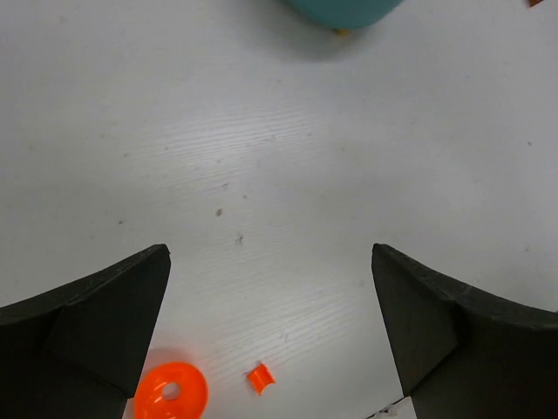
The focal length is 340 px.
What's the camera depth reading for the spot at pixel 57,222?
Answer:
22.7 centimetres
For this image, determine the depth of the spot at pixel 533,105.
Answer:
42.5 centimetres
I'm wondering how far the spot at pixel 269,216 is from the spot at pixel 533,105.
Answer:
38.3 centimetres
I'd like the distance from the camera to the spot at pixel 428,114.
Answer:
35.8 centimetres
